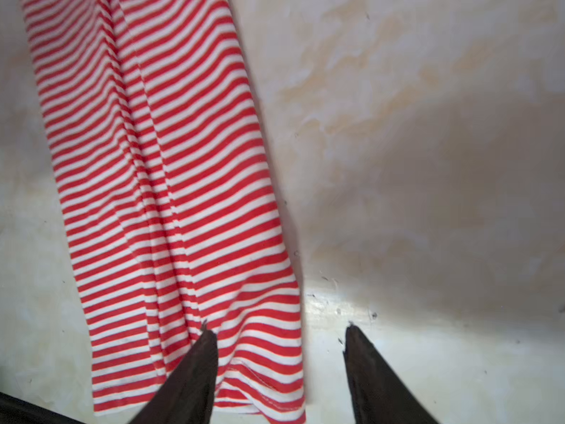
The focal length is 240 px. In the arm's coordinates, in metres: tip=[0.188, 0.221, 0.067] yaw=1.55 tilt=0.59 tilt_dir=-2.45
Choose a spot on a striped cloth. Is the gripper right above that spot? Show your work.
Striped cloth: at (179, 255)
Where the gripper would land: (315, 290)
Gap right in the image ≈ -0.101 m
Gap up in the image ≈ 0.013 m
Image right, in the arm's axes = (cos(yaw), sin(yaw)) = (cos(1.55), sin(1.55)) = (0.021, 1.000)
Image up, in the arm's axes = (-sin(yaw), cos(yaw)) = (-1.000, 0.021)
Move = gap right × image right + gap up × image up = -0.101 × (0.021, 1.000) + 0.013 × (-1.000, 0.021) = (-0.015, -0.101) m
New position = tip + move = (0.188, 0.221) + (-0.015, -0.101) = (0.173, 0.120) m
Length of the move = √((-0.015)² + (-0.101)²) = 0.102 m
Lined up (within 0.02 m)? 0.102 ≥ 0.02, so no
